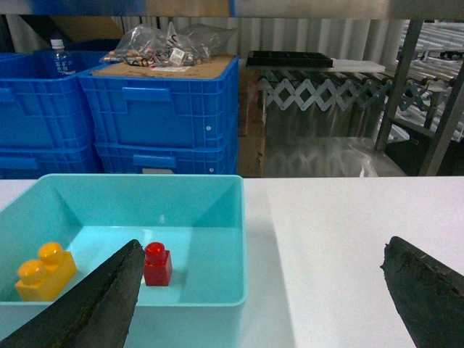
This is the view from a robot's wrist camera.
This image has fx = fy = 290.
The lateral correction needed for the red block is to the left.
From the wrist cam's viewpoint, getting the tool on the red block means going down.
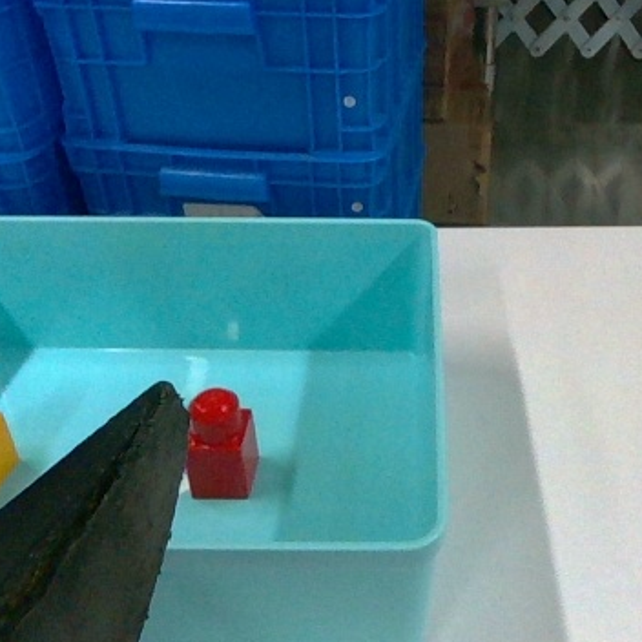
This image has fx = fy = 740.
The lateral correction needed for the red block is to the left.
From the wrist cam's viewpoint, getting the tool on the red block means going down.
